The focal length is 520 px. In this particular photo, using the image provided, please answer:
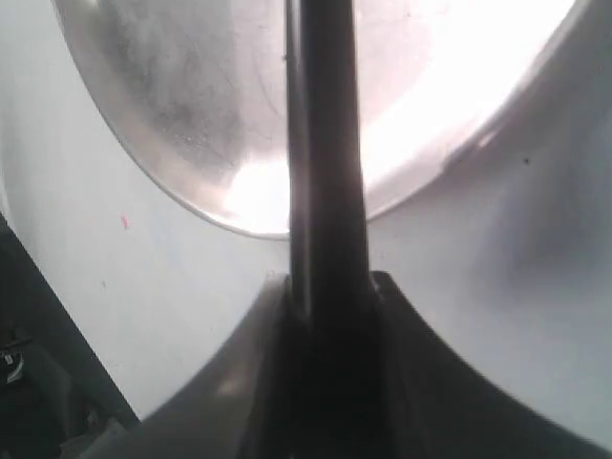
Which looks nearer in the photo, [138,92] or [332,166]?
[332,166]

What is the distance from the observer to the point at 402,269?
0.501 feet

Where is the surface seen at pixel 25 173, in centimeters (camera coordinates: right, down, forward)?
(-21.2, -4.2, 39.8)

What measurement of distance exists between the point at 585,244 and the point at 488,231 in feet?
0.07

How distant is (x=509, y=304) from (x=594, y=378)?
0.02 meters

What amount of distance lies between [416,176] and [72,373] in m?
0.37

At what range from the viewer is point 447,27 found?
0.397 ft

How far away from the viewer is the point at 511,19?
0.359 feet

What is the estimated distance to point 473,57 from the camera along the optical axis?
0.386 ft

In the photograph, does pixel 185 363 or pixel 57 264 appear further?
pixel 57 264

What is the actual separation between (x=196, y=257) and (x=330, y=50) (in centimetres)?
16.2

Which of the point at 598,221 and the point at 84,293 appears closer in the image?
the point at 598,221

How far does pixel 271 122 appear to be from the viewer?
0.17 m

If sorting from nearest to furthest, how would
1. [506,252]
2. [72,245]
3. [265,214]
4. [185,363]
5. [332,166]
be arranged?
1. [332,166]
2. [506,252]
3. [265,214]
4. [185,363]
5. [72,245]

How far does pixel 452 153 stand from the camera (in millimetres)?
124

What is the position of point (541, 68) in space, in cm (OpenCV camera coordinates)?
(5.0, -3.4, 10.9)

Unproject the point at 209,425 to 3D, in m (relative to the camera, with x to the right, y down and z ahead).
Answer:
(-0.011, 0.023, 0.064)

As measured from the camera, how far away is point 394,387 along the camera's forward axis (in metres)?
0.07

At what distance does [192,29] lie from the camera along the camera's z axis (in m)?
0.19

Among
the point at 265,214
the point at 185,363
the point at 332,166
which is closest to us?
the point at 332,166

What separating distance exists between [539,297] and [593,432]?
0.03 m

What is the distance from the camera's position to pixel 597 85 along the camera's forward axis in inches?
4.11

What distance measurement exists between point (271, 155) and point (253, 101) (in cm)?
2.0
